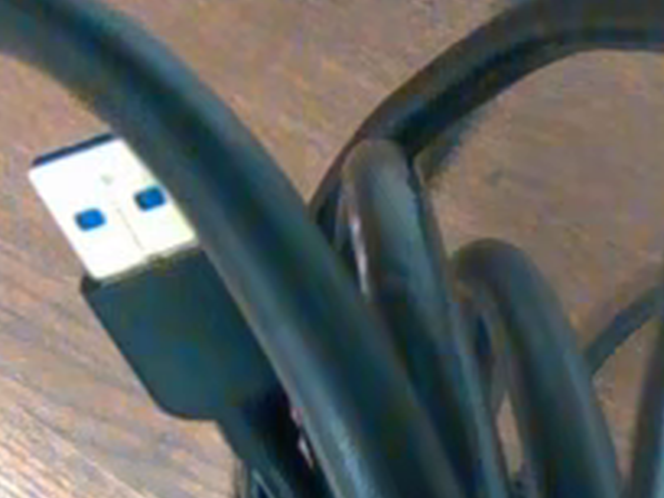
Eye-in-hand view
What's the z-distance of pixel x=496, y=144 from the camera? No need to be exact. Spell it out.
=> twenty-seven centimetres
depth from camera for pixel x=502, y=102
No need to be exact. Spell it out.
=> twenty-seven centimetres
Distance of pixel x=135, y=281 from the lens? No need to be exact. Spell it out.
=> eleven centimetres
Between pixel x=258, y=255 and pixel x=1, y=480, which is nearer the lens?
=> pixel x=258, y=255
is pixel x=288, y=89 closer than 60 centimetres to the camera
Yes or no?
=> yes
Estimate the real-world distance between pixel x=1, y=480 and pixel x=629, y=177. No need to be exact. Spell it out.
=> seventeen centimetres
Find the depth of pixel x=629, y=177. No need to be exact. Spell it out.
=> twenty-five centimetres
